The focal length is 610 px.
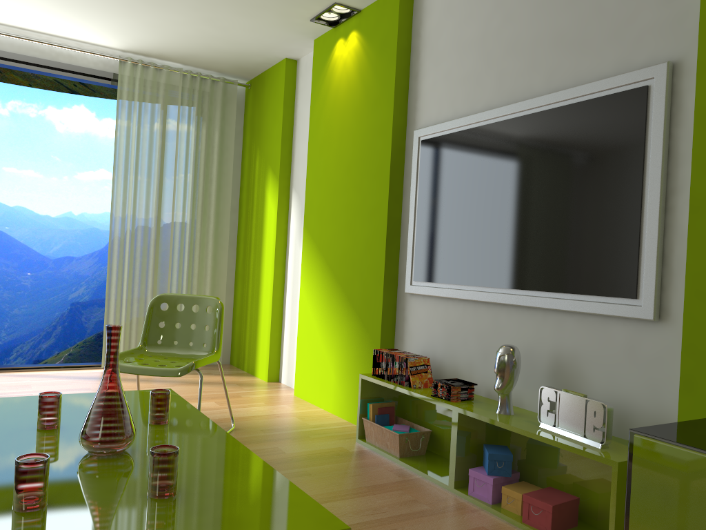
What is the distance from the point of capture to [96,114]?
10.7 m

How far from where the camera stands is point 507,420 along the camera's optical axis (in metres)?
2.51

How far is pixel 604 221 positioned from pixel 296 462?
1.80 m

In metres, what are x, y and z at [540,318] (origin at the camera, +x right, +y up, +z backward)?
(0.82, -0.24, -2.69)

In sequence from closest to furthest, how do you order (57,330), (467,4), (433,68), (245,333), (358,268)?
(467,4) → (433,68) → (358,268) → (245,333) → (57,330)

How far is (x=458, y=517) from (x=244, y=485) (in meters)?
1.09

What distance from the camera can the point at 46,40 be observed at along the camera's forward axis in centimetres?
486

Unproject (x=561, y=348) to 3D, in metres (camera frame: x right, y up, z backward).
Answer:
(0.88, -0.35, -2.59)

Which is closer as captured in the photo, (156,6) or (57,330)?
(156,6)

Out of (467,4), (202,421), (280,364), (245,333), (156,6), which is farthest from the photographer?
(245,333)

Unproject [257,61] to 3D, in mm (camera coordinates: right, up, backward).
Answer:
(-794, 1694, -5085)

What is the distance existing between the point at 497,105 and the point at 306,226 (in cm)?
189

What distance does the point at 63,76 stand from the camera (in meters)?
4.98

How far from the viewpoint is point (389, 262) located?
3600mm

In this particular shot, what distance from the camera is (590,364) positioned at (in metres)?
2.46

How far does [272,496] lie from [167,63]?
14.9ft

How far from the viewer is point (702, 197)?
200cm

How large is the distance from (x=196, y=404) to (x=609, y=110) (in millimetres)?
3050

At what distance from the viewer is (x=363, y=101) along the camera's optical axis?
388 centimetres

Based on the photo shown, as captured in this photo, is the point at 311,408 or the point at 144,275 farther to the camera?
the point at 144,275

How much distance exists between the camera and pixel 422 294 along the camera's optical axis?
3375mm

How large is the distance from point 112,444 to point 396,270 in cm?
209

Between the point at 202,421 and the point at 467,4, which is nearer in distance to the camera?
the point at 202,421
